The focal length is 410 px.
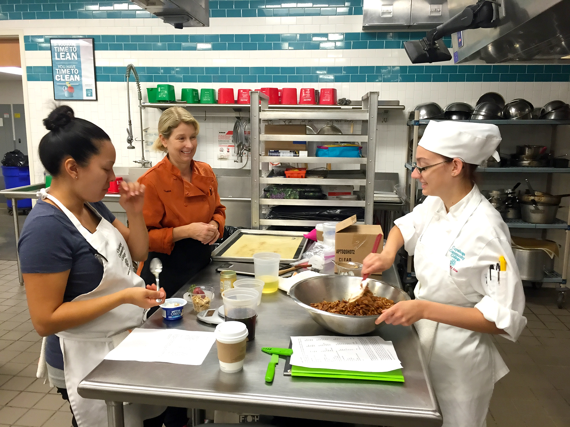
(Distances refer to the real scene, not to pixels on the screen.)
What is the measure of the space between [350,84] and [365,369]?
14.4 ft

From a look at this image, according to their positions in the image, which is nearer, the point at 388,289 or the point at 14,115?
the point at 388,289

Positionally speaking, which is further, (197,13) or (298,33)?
(298,33)

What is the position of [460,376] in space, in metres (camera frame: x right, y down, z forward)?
(0.66, 0.61, 1.54)

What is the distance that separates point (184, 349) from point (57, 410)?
1853 millimetres

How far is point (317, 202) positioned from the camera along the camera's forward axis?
3342mm

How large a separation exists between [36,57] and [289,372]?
5929 mm

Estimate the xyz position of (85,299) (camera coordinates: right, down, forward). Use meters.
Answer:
(-0.71, 0.31, 1.47)

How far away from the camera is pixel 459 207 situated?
1.57 m

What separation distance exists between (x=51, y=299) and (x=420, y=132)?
446cm

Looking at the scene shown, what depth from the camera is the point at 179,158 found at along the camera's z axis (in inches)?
91.9

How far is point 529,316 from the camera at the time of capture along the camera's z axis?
406 centimetres

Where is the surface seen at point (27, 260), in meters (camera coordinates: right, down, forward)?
(-0.83, 0.15, 1.33)

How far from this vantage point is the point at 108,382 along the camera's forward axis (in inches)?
46.8

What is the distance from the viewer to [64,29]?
211 inches

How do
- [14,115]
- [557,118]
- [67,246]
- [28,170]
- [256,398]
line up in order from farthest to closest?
[14,115]
[28,170]
[557,118]
[67,246]
[256,398]

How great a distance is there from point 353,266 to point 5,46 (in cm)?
618

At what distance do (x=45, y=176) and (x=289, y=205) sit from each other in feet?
11.1

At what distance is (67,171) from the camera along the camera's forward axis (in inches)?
57.7

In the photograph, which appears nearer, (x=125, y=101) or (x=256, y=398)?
(x=256, y=398)

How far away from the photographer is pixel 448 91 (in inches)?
195

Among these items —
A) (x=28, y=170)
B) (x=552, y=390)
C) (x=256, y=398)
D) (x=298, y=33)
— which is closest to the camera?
(x=256, y=398)

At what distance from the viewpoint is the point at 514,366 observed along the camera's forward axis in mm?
3164
